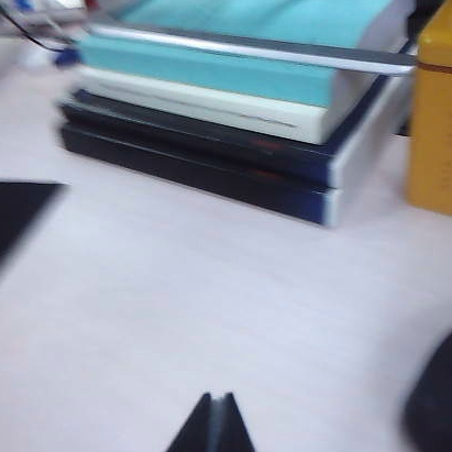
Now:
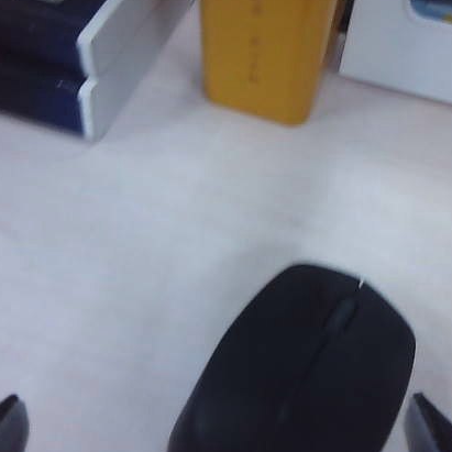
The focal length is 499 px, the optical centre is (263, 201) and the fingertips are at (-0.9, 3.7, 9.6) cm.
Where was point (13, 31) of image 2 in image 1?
[294, 163]
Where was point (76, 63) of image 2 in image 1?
[331, 181]
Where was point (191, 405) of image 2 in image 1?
[419, 389]
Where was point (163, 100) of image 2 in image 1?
[376, 203]
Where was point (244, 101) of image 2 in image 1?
[436, 203]
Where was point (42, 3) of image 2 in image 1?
[311, 146]
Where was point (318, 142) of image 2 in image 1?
out of view
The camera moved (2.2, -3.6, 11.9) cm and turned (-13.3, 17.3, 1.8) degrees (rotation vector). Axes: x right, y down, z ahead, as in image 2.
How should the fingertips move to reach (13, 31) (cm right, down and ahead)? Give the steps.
Match in image 1: (294, 163)
Lens distortion: small
Corrected for the turn = (294, 163) rotated by (13.3, -17.3, -1.8) degrees = (135, 40)
Parallax in x = 135 - 13 = 122 px
Pixels from centre = 135 - 263 = -128 px
Depth = (focal length * move right - pixels from centre * move ahead) / parallax = (499 * 2.2 - (-128) * 11.9) / 122 = (1097.8 - (-1523.2)) / 122 = 2621 / 122 = 21.5 cm
Right of the camera = (x - centre x) * depth / focal length = (13 - 263) * 21.5 / 499 = -10.8 cm
Down from the camera = (y - centre y) * depth / focal length = (31 - 201) * 21.5 / 499 = -7.3 cm
Offset = (right, down, depth) - fingertips = (-10.8, -7.3, 21.5) - (-0.9, 3.7, 9.6) = (-9.9, -11.0, 11.9) cm
Between the fingers? no
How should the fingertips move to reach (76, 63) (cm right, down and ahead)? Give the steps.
Match in image 1: (331, 181)
Lens distortion: small
Corrected for the turn = (331, 181) rotated by (13.3, -17.3, -1.8) degrees = (176, 61)
Parallax in x = 176 - 76 = 100 px
Pixels from centre = 176 - 263 = -87 px
Depth = (focal length * move right - pixels from centre * move ahead) / parallax = (499 * 2.2 - (-87) * 11.9) / 100 = (1097.8 - (-1035.3)) / 100 = 2133.1 / 100 = 21.3 cm
Right of the camera = (x - centre x) * depth / focal length = (76 - 263) * 21.3 / 499 = -8.0 cm
Down from the camera = (y - centre y) * depth / focal length = (63 - 201) * 21.3 / 499 = -5.9 cm
Offset = (right, down, depth) - fingertips = (-8.0, -5.9, 21.3) - (-0.9, 3.7, 9.6) = (-7.1, -9.6, 11.7) cm
Between the fingers? no
